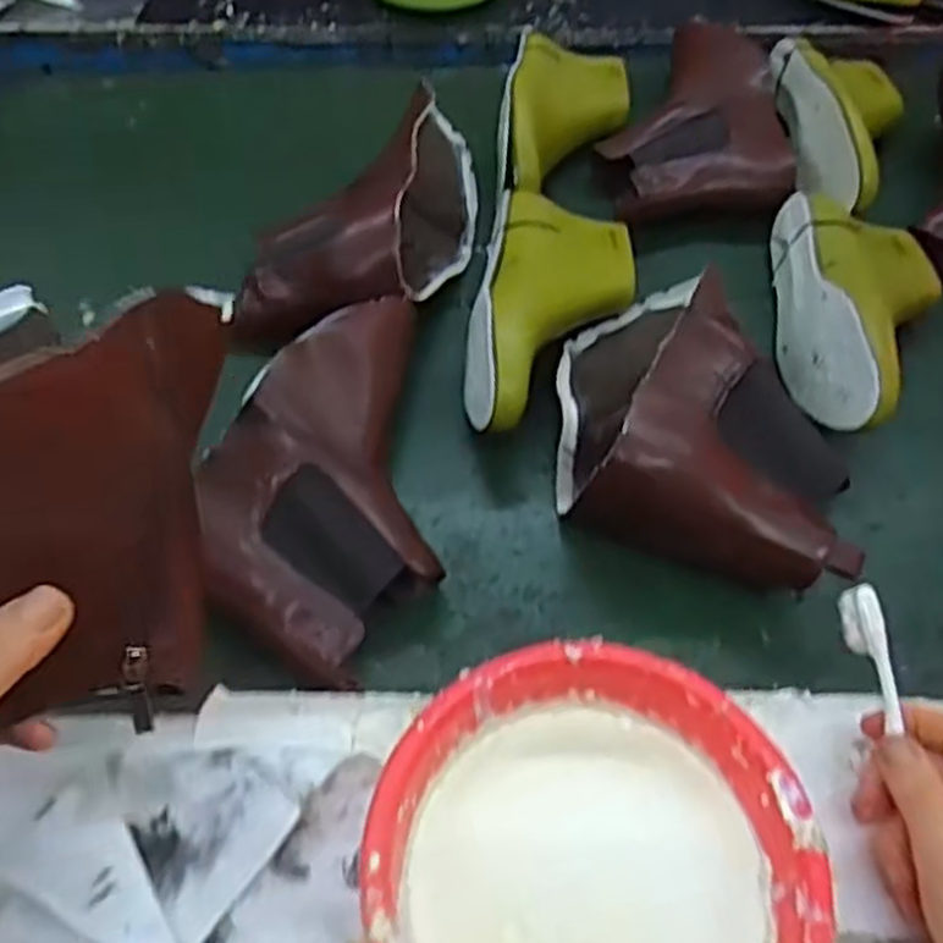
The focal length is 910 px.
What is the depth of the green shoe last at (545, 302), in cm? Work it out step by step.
Opposite edges: (544, 197), (481, 433)
True size ~ 18.2 cm
Apparent size = sqrt((544 - 481)**2 + (433 - 197)**2) = 244 px
Depth = focal length * true size / apparent size = 910 * 18.2 / 244 = 67.9 cm
